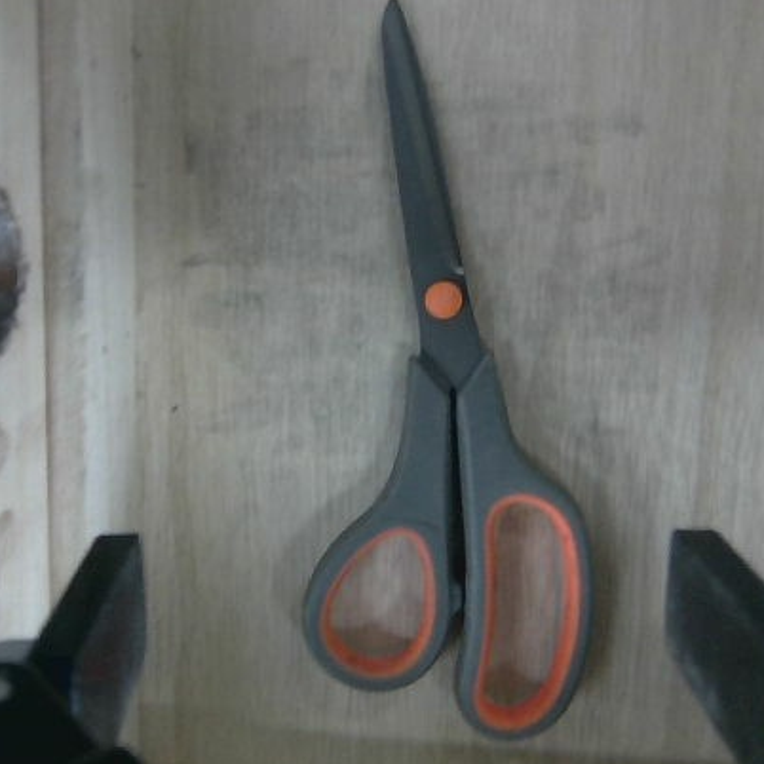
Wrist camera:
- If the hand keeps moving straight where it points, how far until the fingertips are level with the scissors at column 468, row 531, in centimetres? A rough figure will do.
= 7
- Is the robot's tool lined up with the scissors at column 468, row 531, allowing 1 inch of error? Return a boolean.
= False
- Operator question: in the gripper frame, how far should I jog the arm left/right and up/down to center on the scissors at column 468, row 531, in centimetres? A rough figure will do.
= right: 2 and down: 3
